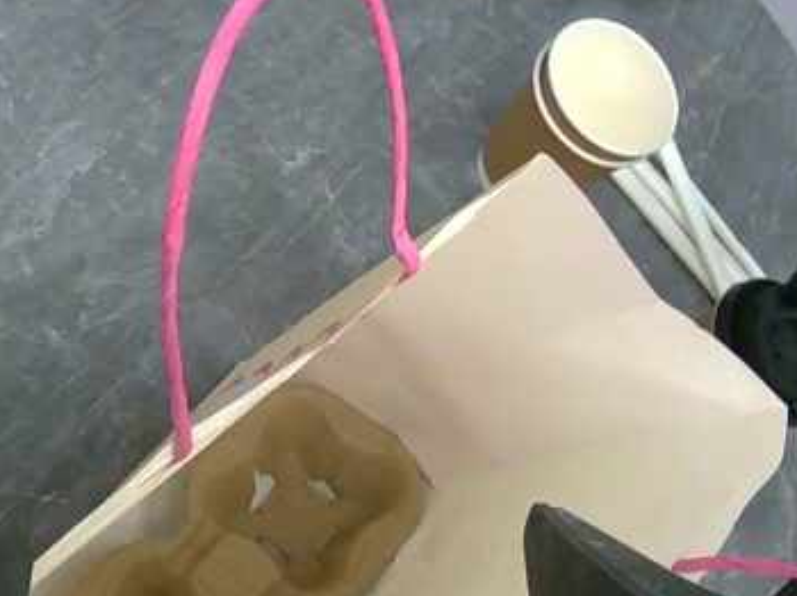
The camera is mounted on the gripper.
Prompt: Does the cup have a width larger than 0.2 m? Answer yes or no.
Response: No

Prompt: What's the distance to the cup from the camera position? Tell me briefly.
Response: 0.503 m, roughly.

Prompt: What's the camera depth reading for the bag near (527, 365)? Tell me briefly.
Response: Close to 0.328 m.

